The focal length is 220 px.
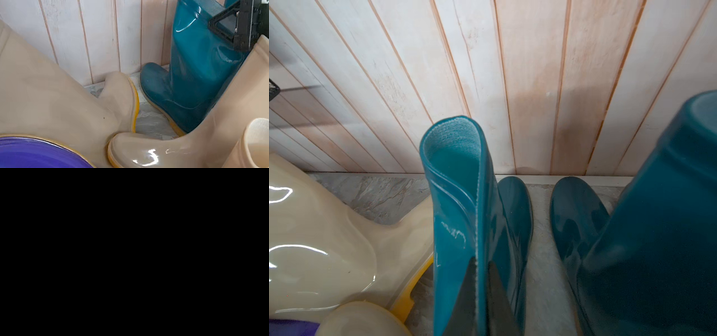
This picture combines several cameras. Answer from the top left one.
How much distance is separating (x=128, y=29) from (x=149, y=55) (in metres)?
0.101

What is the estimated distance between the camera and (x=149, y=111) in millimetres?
539

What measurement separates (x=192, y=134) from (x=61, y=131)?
0.180 meters

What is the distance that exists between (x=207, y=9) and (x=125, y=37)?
274 mm

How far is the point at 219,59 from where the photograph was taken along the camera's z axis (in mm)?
363

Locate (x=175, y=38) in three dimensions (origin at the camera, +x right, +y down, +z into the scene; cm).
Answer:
(7.5, -7.6, 41.2)

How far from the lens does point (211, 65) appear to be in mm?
374

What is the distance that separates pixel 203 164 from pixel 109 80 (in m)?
0.266

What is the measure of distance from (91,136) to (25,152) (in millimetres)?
114

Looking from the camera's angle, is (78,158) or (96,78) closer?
(78,158)

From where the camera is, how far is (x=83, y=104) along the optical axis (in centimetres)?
36.5

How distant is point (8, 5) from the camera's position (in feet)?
1.574

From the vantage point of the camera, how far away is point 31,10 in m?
0.498

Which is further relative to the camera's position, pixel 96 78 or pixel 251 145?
pixel 96 78

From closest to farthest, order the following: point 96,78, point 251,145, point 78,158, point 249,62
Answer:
point 251,145, point 249,62, point 78,158, point 96,78

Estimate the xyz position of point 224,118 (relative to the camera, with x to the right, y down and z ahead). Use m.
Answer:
(0.118, 0.042, 0.274)

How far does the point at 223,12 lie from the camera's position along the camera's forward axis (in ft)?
1.100

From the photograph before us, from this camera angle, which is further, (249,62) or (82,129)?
(82,129)

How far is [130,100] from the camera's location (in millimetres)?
470

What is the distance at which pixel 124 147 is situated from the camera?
349 mm

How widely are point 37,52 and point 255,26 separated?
0.947 feet

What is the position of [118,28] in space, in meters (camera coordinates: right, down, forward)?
(-0.031, -0.119, 0.582)

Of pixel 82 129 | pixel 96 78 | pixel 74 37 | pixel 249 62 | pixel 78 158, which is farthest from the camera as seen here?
pixel 96 78
